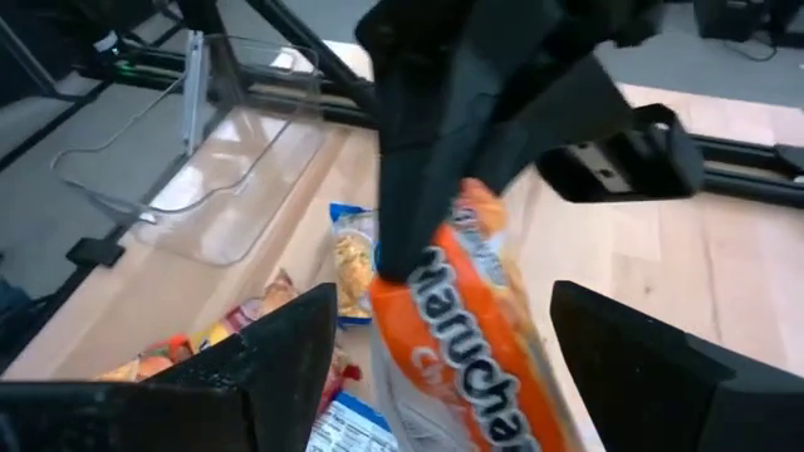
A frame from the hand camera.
Query: What vertical jog, in the gripper's frame, puts the fingertips in line with the packet at column 470, row 399?
Result: Down: 0.013 m
Query: What's the lateral misalignment of the packet at column 470, row 399 relative to the jaws?
Result: Right: 0.005 m
